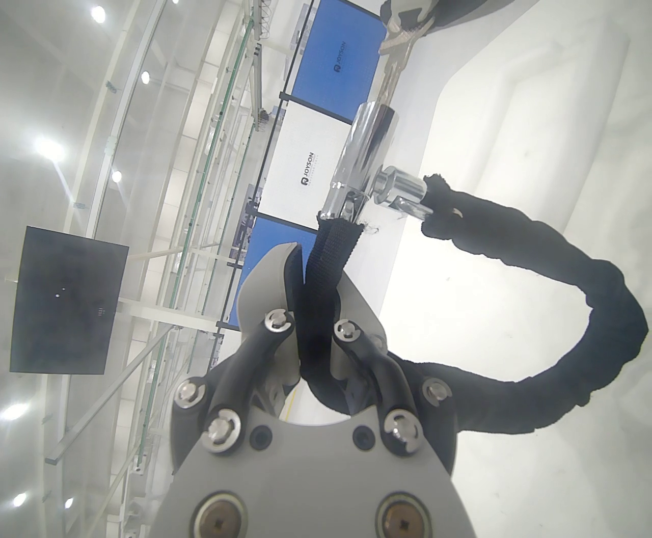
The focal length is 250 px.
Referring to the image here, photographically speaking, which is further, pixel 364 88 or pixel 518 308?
pixel 364 88

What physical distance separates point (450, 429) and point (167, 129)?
622.1 cm

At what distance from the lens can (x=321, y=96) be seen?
8.419ft

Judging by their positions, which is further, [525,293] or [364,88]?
[364,88]

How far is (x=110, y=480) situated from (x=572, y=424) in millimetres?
7819

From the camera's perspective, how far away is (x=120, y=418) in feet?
15.694

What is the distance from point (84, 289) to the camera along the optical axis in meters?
2.602

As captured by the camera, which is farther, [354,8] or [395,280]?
[354,8]

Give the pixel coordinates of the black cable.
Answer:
[615, 327]

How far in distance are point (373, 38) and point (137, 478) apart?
8.440 m

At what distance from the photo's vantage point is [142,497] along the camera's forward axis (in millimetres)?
4747

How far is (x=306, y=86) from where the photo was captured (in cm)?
249.8

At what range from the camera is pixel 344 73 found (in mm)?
2488

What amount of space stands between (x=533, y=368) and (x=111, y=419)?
680.3 centimetres

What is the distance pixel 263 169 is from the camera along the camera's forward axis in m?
2.956

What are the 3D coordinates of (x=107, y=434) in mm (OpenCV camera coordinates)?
(-4228, 3335, 4568)

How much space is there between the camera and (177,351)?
5.075 metres

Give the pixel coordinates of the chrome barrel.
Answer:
[363,153]

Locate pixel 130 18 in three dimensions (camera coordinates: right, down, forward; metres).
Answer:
(-2.858, -3.861, 3.277)
